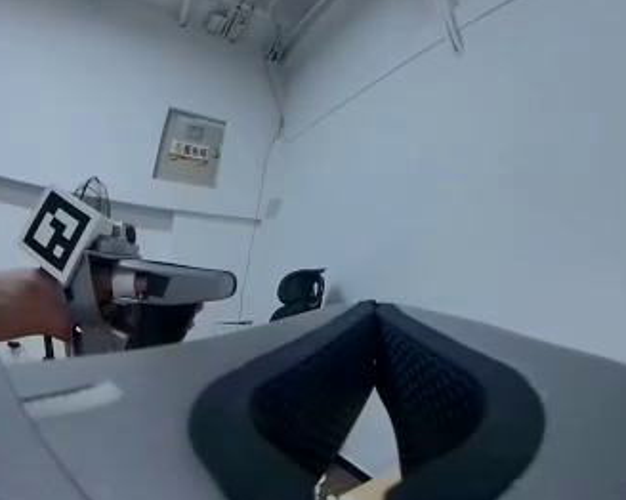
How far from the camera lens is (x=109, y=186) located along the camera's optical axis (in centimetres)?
180.6

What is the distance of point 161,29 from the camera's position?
1828mm

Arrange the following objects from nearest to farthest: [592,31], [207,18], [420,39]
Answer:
[592,31] < [420,39] < [207,18]

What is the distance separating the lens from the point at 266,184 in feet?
7.528

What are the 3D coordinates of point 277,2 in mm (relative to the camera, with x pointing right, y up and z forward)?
(-378, 1893, 1777)

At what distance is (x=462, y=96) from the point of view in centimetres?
85.6

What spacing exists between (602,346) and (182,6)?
2960 millimetres

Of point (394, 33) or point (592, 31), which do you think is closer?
point (592, 31)

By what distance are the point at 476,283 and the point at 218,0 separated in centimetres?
244.1

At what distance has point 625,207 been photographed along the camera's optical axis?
1.491 ft

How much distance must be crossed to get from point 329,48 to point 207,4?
1087mm

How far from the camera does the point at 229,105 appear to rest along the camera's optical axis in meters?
2.153

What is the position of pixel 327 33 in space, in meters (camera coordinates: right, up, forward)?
(0.043, 1.555, 1.731)

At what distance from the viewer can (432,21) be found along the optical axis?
3.087ft

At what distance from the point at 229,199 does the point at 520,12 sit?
2127 millimetres

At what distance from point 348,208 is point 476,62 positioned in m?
0.909

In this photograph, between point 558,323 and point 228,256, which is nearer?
point 558,323

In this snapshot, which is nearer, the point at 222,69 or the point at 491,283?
the point at 491,283

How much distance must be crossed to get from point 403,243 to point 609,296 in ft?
2.434

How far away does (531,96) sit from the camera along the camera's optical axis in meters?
0.633

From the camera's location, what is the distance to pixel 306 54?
6.559 feet

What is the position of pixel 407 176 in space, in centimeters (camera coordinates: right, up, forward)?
(38.2, 29.2, 110.9)

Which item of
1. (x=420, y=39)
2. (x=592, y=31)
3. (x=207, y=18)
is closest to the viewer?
(x=592, y=31)
